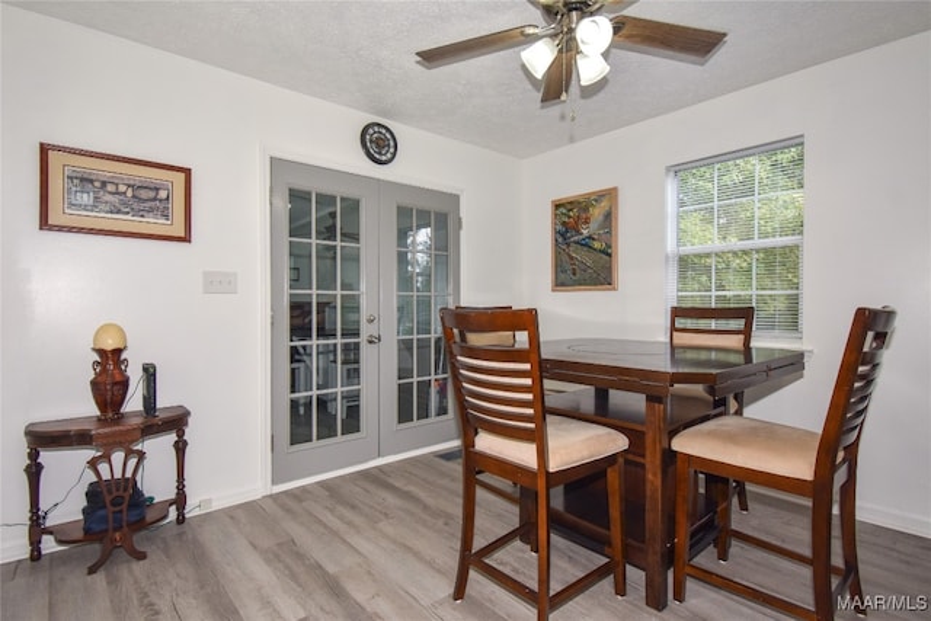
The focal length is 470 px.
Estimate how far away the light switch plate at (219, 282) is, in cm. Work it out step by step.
Opposite edges: (202, 282), (237, 282)
Real span ≈ 20.2 cm
Span in the image = 237 - 202 = 35 px
Depth = focal length * real span / span in the image = 470 * 20.2 / 35 = 271.3 cm
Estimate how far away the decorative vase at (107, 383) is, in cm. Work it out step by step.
Opposite edges: (108, 349), (108, 419)
Real span ≈ 32.3 cm
Span in the image = 419 - 349 = 70 px
Depth = focal length * real span / span in the image = 470 * 32.3 / 70 = 216.9 cm
